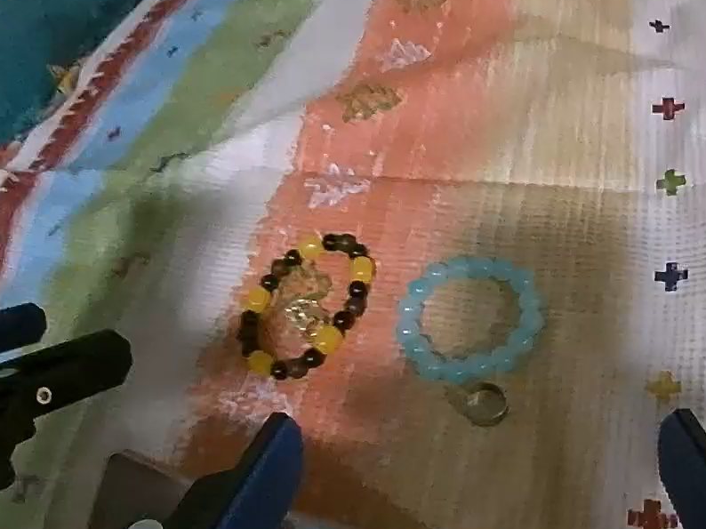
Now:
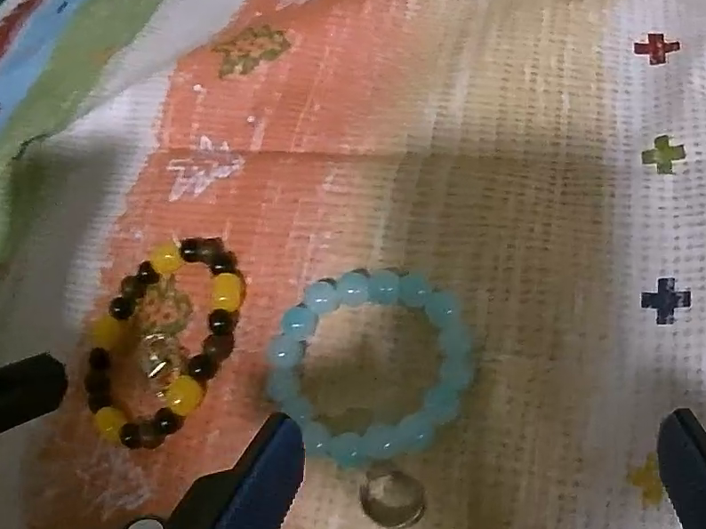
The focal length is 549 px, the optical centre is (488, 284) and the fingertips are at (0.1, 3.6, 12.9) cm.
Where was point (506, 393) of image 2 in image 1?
[564, 334]
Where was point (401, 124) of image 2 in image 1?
[487, 161]
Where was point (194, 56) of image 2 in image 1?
[320, 103]
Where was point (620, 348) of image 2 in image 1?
[640, 306]
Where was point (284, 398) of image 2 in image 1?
[407, 340]
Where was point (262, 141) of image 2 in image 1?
[381, 169]
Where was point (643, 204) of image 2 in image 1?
[655, 216]
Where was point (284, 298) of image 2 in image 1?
[407, 275]
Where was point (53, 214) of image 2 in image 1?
[194, 216]
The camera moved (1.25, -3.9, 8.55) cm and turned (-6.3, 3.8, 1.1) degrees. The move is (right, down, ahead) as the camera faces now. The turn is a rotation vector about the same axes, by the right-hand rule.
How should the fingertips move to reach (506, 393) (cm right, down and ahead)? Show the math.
Match in image 1: (564, 334)
Lens distortion: small
Without the rotation = (564, 334) rotated by (6.3, -3.8, -1.1) degrees = (527, 272)
Shift in y = 272 − 393 = -121 px
Pixels from centre = 272 − 284 = -12 px
Depth = (focal length × move down − pixels from centre × move ahead) ÷ shift = (549 × (-3.9) − (-12) × 8.55) ÷ (-121) = (-2141.1 − (-102.6)) ÷ (-121) = -2038.5 ÷ (-121) = 16.8 cm
Right of the camera = (x − centre x) × depth ÷ focal length = (506 − 488) × 16.8 ÷ 549 = 0.6 cm
Down from the camera = (y − centre y) × depth ÷ focal length = (393 − 284) × 16.8 ÷ 549 = 3.3 cm
Offset = (right, down, depth) − fingertips = (0.6, 3.3, 16.8) − (0.1, 3.6, 12.9) = (0.5, -0.3, 3.9) cm
If I closed now, would that point be between the fingertips? no
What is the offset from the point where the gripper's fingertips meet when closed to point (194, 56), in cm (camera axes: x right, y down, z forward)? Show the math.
Match in image 1: (320, 103)
Lens distortion: too large to triangulate
Depth by eye ≈ 23.2 cm
Right of the camera ≈ -15.0 cm
Down from the camera ≈ -11.6 cm
Offset = (right, down, depth) − fingertips = (-15.0, -11.6, 23.2) − (0.1, 3.6, 12.9) = (-15.1, -15.2, 10.3) cm
If I closed now, would that point be between the fingertips? no
